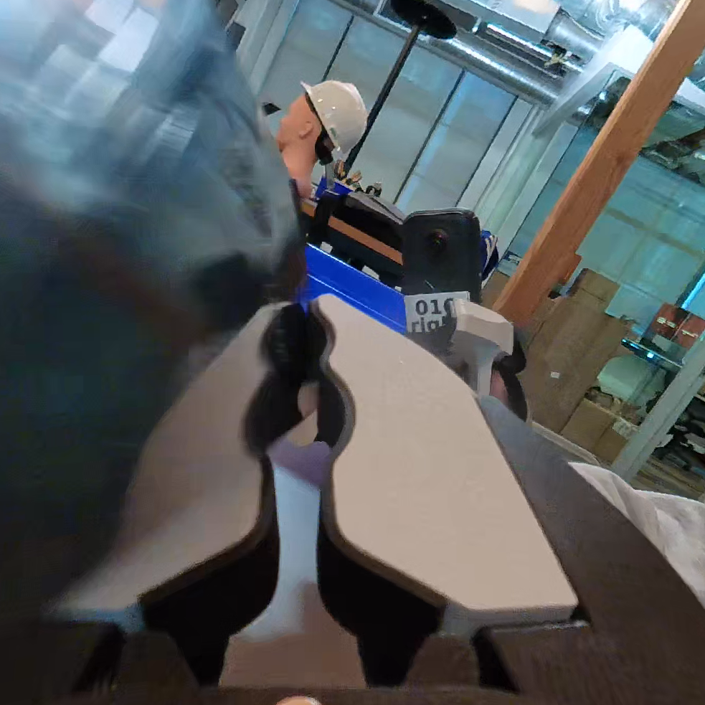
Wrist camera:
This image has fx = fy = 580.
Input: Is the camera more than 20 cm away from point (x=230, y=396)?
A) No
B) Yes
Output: A
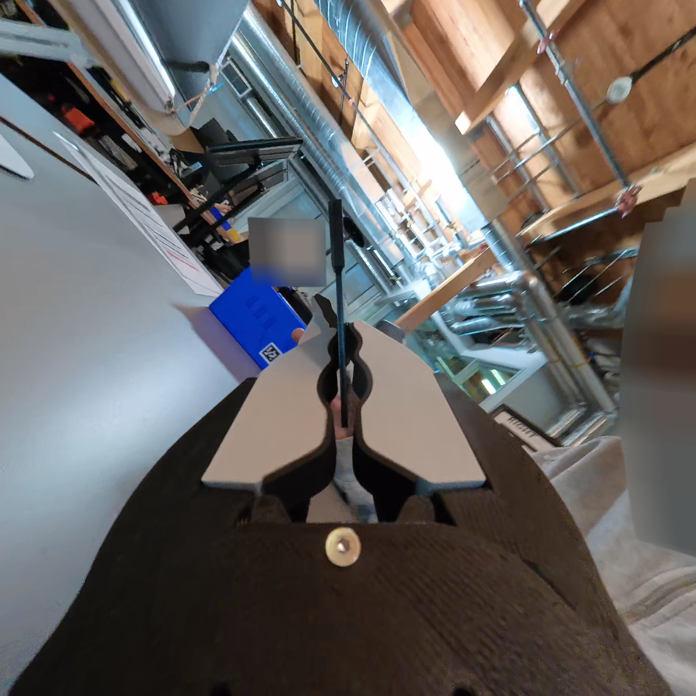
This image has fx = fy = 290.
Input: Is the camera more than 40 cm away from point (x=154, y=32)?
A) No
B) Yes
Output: A
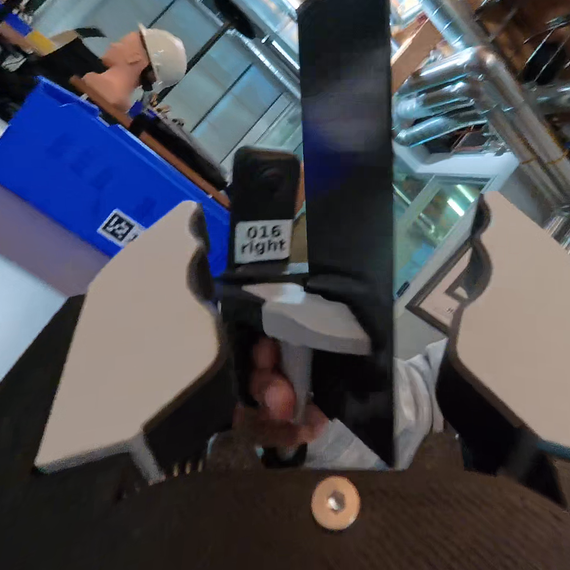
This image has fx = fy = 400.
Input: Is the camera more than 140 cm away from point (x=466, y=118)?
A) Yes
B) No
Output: A
